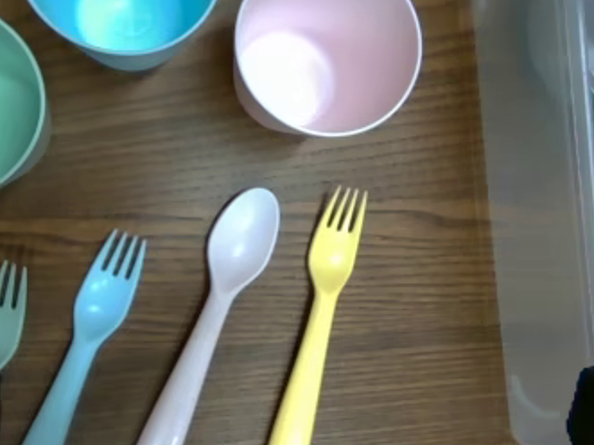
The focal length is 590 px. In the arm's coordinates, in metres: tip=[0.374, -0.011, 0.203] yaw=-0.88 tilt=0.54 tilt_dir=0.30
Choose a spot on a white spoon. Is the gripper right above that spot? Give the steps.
White spoon: at (244, 232)
Going straight down, the gripper lands at: (197, 259)
Offset right in the picture ≈ 0.023 m
Offset up in the picture ≈ 0.015 m
Picture right, in the arm's axes = (cos(yaw), sin(yaw)) = (cos(-0.88), sin(-0.88)) = (0.637, -0.771)
Picture up, in the arm's axes = (-sin(yaw), cos(yaw)) = (0.771, 0.637)
Move = offset right × picture right + offset up × picture up = 0.023 × (0.637, -0.771) + 0.015 × (0.771, 0.637) = (0.026, -0.008) m
New position = tip + move = (0.374, -0.011) + (0.026, -0.008) = (0.400, -0.019) m
Distance to move = √(0.026² + (-0.008)²) = 0.027 m
Lined up (within 0.02 m)? 0.027 ≥ 0.02, so no
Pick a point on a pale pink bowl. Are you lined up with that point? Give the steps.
Pale pink bowl: at (329, 36)
Going straight down, the gripper lands at: (197, 259)
Offset right in the picture ≈ 0.064 m
Offset up in the picture ≈ 0.115 m
Picture right, in the arm's axes = (cos(yaw), sin(yaw)) = (cos(-0.88), sin(-0.88)) = (0.637, -0.771)
Picture up, in the arm's axes = (-sin(yaw), cos(yaw)) = (0.771, 0.637)
Move = offset right × picture right + offset up × picture up = 0.064 × (0.637, -0.771) + 0.115 × (0.771, 0.637) = (0.129, 0.024) m
New position = tip + move = (0.374, -0.011) + (0.129, 0.024) = (0.503, 0.013) m
Distance to move = √(0.129² + 0.024²) = 0.131 m
Lined up (within 0.02 m)? 0.131 ≥ 0.02, so no
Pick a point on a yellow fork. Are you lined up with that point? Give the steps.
Yellow fork: at (341, 223)
Going straight down, the gripper lands at: (197, 259)
Offset right in the picture ≈ 0.077 m
Offset up in the picture ≈ 0.019 m
Picture right, in the arm's axes = (cos(yaw), sin(yaw)) = (cos(-0.88), sin(-0.88)) = (0.637, -0.771)
Picture up, in the arm's axes = (-sin(yaw), cos(yaw)) = (0.771, 0.637)
Move = offset right × picture right + offset up × picture up = 0.077 × (0.637, -0.771) + 0.019 × (0.771, 0.637) = (0.064, -0.047) m
New position = tip + move = (0.374, -0.011) + (0.064, -0.047) = (0.438, -0.058) m
Distance to move = √(0.064² + (-0.047)²) = 0.079 m
Lined up (within 0.02 m)? 0.079 ≥ 0.02, so no
